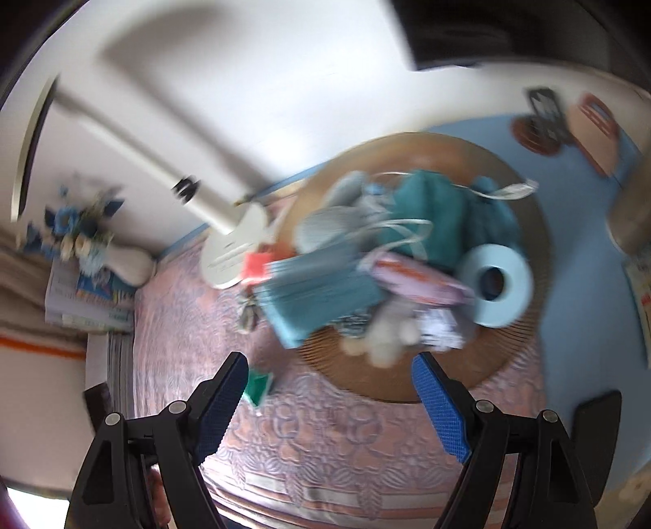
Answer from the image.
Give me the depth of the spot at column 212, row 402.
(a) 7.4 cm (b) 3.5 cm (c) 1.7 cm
a
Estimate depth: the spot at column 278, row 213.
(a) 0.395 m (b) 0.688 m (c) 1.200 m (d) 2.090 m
a
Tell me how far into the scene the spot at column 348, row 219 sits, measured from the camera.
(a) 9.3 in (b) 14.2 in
a
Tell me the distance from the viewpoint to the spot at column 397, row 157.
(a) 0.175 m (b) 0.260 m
b
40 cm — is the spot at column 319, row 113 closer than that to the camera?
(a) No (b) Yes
b
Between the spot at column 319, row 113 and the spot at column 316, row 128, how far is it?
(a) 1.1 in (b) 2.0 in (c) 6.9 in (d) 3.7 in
a
